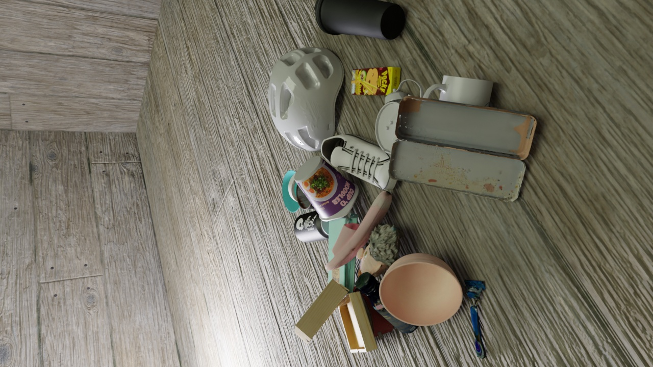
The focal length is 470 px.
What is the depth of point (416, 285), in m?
0.859
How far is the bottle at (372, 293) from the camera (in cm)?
95.5
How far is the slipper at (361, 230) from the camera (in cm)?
103.6
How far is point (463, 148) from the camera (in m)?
0.750
